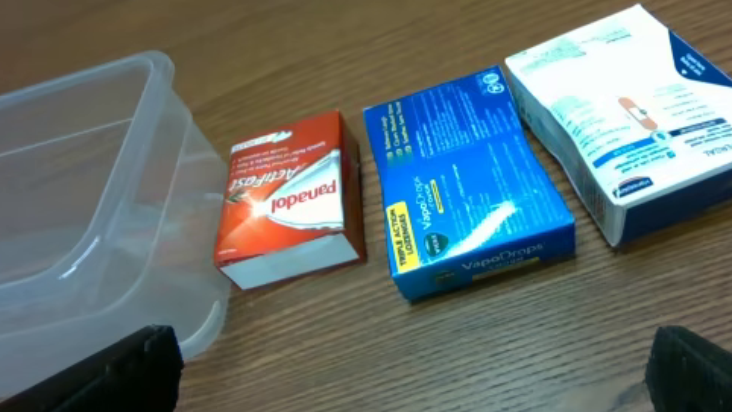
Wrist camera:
A gripper closing on the blue box at pixel x=477, y=213 needs an opening of about 74 millimeters.
The span of the red pack at pixel x=292, y=222 from edge to edge is 75 millimeters.
Of the container at pixel x=75, y=167 and the red pack at pixel x=292, y=222, the one in front from the camera's view is the red pack.
